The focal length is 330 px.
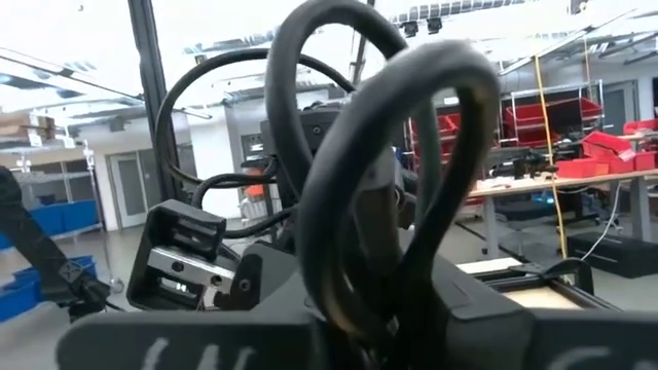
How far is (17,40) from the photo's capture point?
11.004 ft

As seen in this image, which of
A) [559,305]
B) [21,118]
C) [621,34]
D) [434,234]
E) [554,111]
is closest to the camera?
[434,234]

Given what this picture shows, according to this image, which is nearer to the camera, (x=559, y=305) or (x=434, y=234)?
(x=434, y=234)

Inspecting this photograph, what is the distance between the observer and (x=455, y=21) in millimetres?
4040

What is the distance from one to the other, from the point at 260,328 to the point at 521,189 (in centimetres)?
273.3

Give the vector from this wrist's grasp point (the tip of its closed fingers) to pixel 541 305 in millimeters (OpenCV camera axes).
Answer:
(371, 197, 487)

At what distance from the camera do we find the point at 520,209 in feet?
9.785

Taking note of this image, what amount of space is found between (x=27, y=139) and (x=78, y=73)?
51.16 inches

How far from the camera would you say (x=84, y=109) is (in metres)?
4.399

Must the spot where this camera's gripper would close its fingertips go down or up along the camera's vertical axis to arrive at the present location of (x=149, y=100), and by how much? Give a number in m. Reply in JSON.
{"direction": "up", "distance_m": 0.188}

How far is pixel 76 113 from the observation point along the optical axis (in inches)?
172.78

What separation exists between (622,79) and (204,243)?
19.793 feet

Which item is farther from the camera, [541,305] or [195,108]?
[195,108]

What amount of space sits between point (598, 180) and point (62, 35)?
5.092 m

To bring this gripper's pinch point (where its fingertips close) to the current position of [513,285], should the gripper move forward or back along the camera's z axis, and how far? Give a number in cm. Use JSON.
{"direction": "forward", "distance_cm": 55.9}

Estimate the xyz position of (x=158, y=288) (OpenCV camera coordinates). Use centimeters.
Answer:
(-9.3, 5.4, 17.7)

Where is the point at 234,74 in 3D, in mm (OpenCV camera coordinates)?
(-1314, -1539, 4507)

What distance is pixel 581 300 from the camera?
1.907 ft

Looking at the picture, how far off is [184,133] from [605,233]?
4.761 meters

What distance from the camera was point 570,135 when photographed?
3.595m

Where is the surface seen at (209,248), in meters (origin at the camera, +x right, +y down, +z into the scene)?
(-0.067, 0.034, 0.182)

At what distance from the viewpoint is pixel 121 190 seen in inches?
177.54

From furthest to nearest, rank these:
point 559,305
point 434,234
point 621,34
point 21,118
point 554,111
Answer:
1. point 621,34
2. point 554,111
3. point 21,118
4. point 559,305
5. point 434,234

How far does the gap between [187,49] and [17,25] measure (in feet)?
5.017

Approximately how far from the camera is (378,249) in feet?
0.234

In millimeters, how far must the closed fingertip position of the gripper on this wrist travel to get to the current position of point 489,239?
3096

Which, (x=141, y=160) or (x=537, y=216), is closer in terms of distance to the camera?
(x=537, y=216)
